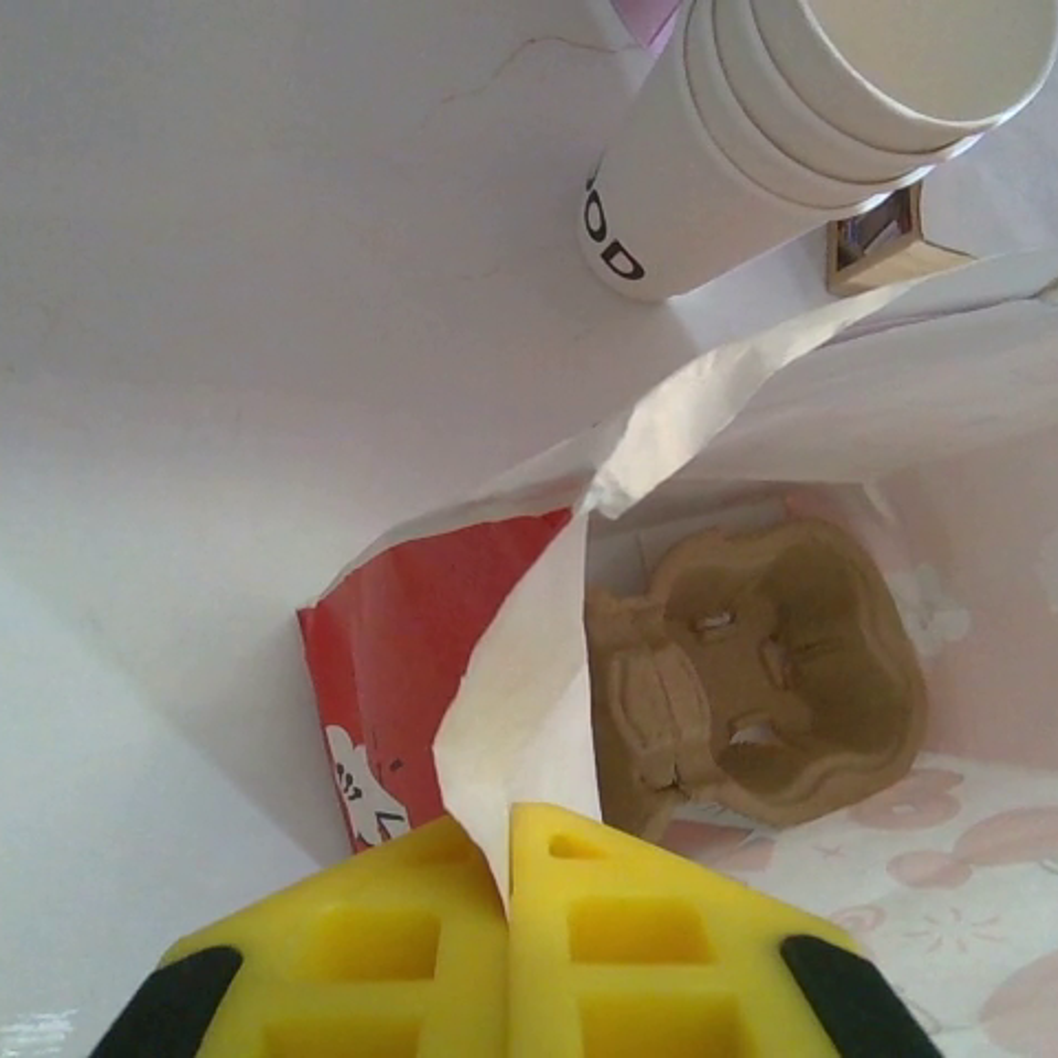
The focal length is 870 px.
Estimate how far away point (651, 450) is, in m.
0.075
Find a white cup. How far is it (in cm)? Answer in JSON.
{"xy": [904, 76], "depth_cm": 20.9}
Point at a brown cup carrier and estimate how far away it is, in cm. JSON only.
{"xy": [757, 684], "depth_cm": 31.2}
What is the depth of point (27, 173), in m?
0.294
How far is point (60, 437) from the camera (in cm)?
28.8
